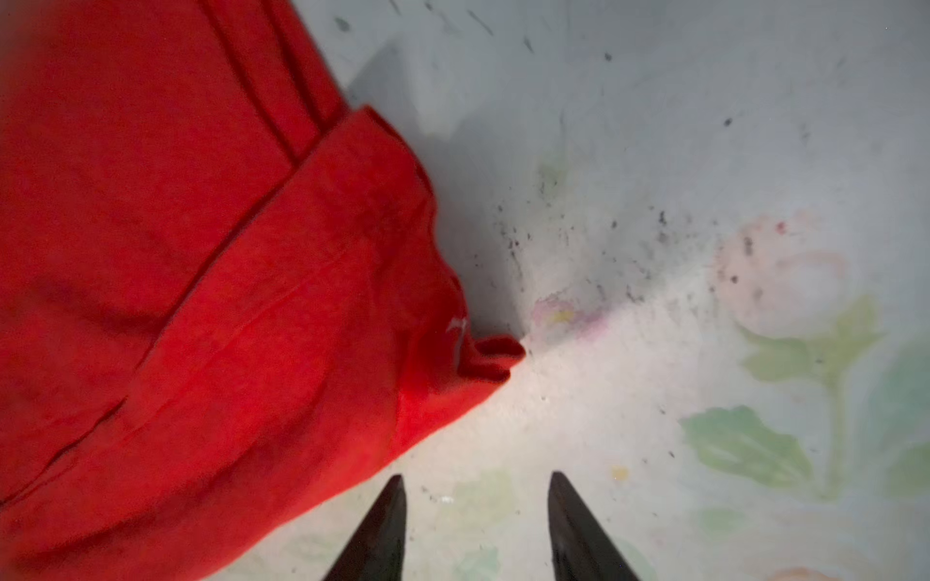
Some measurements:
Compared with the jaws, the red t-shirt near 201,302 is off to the left.
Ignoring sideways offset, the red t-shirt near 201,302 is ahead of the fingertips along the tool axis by 5.1cm.
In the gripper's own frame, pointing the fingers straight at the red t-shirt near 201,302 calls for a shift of 10.6cm left and 3.0cm up.
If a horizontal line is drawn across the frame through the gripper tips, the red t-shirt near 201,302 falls above it.
